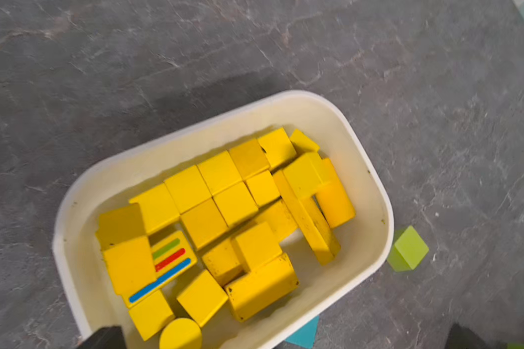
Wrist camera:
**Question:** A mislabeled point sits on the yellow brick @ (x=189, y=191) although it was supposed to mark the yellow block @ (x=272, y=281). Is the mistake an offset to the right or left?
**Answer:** left

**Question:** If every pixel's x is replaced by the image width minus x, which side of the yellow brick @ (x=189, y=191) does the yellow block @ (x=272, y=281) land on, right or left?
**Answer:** left

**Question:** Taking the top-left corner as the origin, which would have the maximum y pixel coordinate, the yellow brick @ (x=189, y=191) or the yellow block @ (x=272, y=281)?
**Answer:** the yellow block

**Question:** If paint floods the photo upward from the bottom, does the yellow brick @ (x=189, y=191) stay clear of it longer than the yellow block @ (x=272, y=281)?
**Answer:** yes

